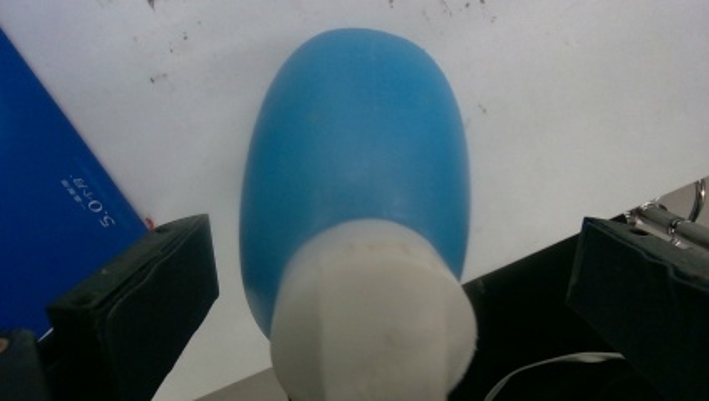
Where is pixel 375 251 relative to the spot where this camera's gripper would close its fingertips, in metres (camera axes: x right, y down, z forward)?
(-0.007, 0.001, -0.057)

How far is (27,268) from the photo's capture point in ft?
0.506

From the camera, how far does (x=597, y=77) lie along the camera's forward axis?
0.768 ft

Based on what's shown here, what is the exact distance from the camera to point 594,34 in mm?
224

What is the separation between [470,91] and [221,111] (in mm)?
156

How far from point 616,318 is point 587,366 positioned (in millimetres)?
422

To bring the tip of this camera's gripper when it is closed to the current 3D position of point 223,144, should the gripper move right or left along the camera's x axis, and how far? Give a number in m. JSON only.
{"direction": "left", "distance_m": 0.092}

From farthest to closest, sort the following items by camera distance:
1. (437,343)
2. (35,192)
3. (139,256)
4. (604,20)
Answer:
(604,20), (35,192), (139,256), (437,343)

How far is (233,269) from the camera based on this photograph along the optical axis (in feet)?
0.840

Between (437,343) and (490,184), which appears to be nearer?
(437,343)

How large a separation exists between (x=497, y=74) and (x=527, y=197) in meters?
0.091

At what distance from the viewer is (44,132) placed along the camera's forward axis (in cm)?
19.2

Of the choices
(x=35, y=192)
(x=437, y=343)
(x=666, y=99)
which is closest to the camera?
(x=437, y=343)

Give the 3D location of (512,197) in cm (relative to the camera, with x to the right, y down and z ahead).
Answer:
(11.4, -0.1, 25.8)

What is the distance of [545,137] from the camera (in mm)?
245

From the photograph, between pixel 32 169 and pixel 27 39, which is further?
pixel 27 39

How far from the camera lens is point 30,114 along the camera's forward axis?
188mm

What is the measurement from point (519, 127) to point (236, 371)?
0.918ft

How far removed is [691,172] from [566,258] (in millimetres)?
182

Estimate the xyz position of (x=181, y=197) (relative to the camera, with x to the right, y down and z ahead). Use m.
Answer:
(-0.112, -0.001, 0.236)

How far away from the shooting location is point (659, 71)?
0.236m

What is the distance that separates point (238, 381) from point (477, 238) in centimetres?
22.5

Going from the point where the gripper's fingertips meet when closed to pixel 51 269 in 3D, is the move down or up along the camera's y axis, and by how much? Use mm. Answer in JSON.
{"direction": "down", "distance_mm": 25}

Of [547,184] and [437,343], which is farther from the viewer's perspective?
[547,184]

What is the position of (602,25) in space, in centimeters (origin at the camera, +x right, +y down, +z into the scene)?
(15.6, -10.8, 22.3)

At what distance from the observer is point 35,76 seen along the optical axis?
0.663 feet

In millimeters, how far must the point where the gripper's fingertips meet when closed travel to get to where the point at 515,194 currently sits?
180
